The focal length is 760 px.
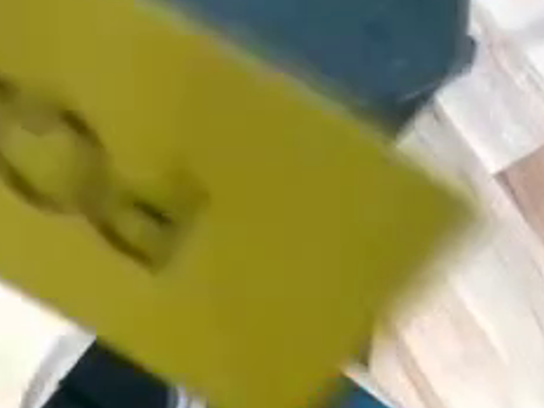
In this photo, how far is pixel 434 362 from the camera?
39.2cm

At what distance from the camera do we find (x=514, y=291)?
15.26 inches

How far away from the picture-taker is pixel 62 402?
7.0cm

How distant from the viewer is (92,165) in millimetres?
63

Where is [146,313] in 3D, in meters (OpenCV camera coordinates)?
(-0.011, 0.010, 0.068)

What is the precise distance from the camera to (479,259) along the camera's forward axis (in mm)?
391

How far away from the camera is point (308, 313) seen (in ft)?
0.231

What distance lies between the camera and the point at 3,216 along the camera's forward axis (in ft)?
0.208

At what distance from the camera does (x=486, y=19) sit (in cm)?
39.5

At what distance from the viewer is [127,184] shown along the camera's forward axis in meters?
0.064
